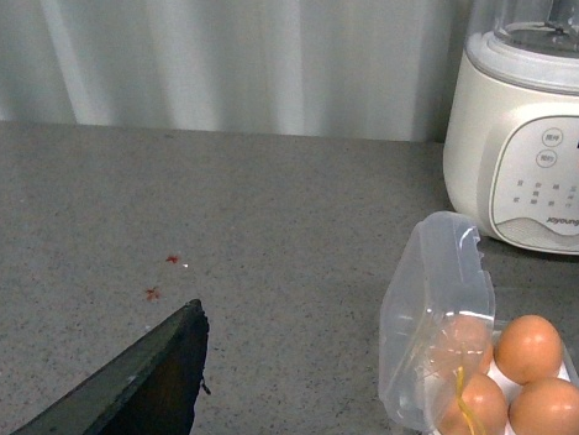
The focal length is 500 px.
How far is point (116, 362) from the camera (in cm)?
7.9
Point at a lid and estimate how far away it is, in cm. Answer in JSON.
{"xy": [440, 282], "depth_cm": 23.7}
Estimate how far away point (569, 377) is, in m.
0.312
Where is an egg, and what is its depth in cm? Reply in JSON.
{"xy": [549, 412], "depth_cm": 27.3}
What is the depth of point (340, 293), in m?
0.425
